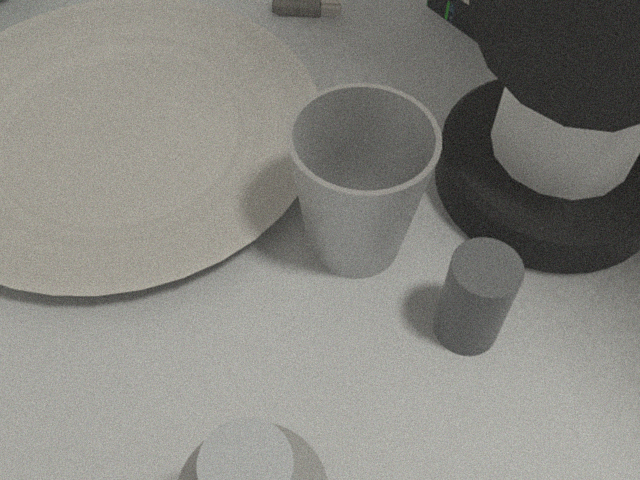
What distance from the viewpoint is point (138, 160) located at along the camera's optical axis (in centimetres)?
43.7

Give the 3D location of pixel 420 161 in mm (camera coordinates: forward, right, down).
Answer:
(360, 52, -40)

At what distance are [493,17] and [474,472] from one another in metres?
0.21

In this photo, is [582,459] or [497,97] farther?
[497,97]

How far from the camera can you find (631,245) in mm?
383

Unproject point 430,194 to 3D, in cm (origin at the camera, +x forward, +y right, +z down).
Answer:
(43.0, 6.8, -2.8)

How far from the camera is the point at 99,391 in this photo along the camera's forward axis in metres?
0.35

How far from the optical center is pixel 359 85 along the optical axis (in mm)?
359

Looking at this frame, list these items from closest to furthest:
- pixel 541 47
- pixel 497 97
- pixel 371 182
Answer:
pixel 541 47 < pixel 371 182 < pixel 497 97

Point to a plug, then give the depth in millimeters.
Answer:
(306, 8), 521 millimeters

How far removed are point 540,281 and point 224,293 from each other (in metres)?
0.18

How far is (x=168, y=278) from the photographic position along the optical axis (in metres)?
0.37

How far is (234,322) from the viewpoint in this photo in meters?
0.38

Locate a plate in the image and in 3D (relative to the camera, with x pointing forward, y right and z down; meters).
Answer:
(139, 143), at (0.445, -0.114, -0.061)

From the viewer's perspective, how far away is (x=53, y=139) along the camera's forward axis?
44.6cm

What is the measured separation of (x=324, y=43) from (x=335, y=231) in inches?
8.42

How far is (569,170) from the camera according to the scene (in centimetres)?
36.7

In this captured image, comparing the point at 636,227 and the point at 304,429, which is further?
the point at 636,227

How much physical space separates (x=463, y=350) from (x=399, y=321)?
37 mm
